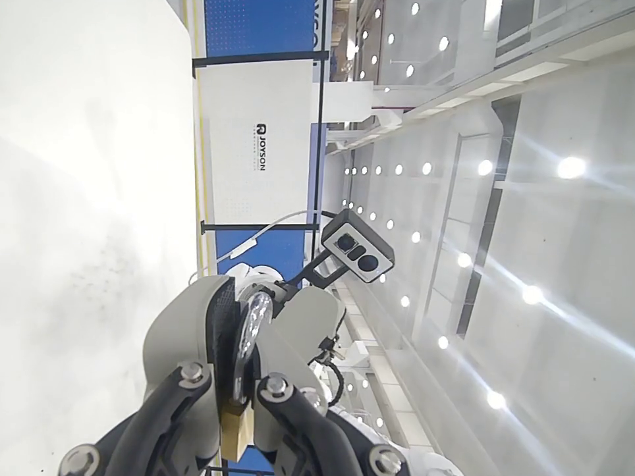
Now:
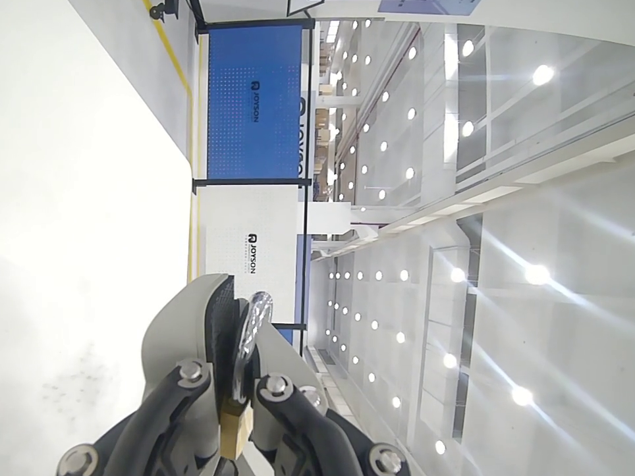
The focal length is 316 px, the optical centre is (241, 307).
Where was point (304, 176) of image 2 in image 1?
[320, 48]
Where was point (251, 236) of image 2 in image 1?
[260, 127]
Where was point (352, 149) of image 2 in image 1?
[377, 13]
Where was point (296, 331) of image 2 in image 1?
[308, 232]
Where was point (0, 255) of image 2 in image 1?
[7, 141]
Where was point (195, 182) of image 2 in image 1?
[194, 62]
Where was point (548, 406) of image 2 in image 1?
[557, 305]
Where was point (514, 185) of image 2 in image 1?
[560, 61]
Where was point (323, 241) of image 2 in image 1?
[340, 130]
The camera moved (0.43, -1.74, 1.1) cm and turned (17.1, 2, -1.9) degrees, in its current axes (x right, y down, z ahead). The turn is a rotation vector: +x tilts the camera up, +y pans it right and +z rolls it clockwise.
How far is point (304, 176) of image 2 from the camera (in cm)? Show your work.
Same point in image 1: (320, 48)
Lens distortion: too large to triangulate
Depth ≈ 299.5 cm
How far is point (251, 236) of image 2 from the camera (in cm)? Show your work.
Same point in image 1: (260, 127)
Lens distortion: small
With the camera's turn undone = (260, 127) rotated by (-17.1, -2, 1.9) degrees = (251, 237)
Shift in y = 237 - 236 = 1 px, too small to triangulate
Depth ≈ 313.7 cm
